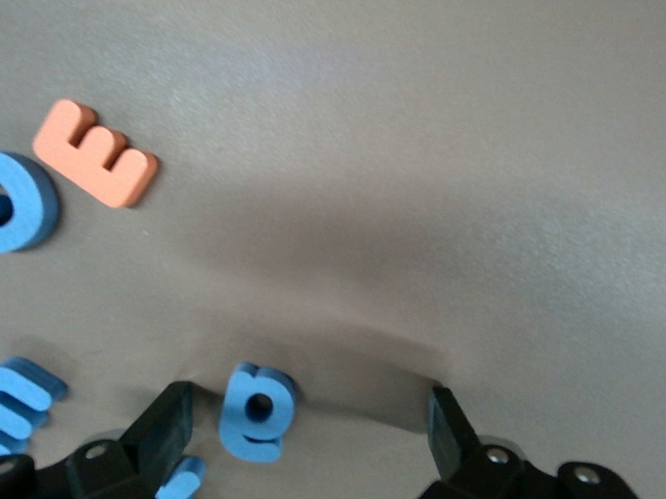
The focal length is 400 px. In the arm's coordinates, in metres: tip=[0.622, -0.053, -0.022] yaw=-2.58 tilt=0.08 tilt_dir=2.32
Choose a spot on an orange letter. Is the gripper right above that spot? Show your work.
Orange letter: pixel (91, 156)
Going straight down, the gripper lands at: (310, 406)
Offset right in the image: about -0.063 m
Offset up in the image: about 0.099 m
Image right, in the arm's axes = (cos(yaw), sin(yaw)) = (cos(-2.58), sin(-2.58)) = (-0.846, -0.533)
Image up, in the arm's axes = (-sin(yaw), cos(yaw)) = (0.533, -0.846)
Move = offset right * image right + offset up * image up = -0.063 * (-0.846, -0.533) + 0.099 * (0.533, -0.846) = (0.106, -0.050) m
Goal = tip + move = (0.622, -0.053) + (0.106, -0.050) = (0.728, -0.103) m
Length of the move = sqrt(0.106^2 + (-0.050)^2) = 0.117 m
Lined up (within 0.02 m)? 0.117 >= 0.02, so no
